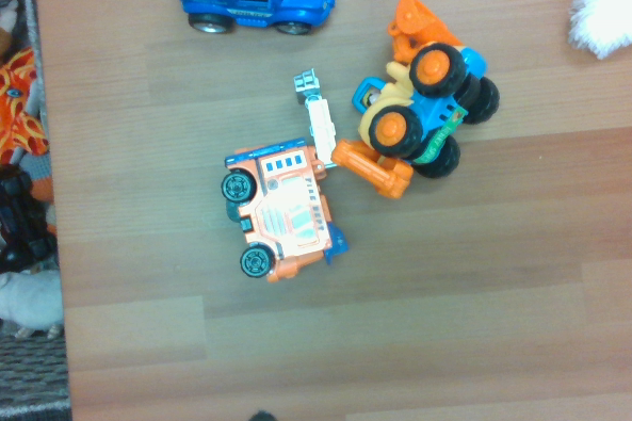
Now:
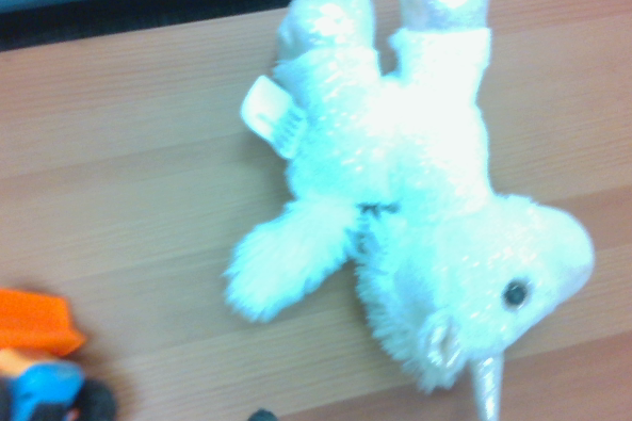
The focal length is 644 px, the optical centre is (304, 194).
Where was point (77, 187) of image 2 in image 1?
out of view
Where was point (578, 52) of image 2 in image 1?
out of view
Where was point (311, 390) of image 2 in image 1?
[627, 114]
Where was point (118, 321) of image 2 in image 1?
[483, 47]
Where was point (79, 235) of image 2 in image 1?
out of view
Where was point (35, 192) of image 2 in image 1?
out of view
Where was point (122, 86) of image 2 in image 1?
out of view
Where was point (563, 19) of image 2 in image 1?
out of view
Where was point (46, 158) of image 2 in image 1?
out of view
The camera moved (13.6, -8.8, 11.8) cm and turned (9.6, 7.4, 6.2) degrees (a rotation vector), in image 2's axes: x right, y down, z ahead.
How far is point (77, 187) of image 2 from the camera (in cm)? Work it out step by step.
Same point in image 1: out of view, so can't triangulate
Depth ≈ 31.2 cm
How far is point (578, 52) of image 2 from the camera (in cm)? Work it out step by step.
Same point in image 1: out of view, so can't triangulate
Depth ≈ 35.0 cm
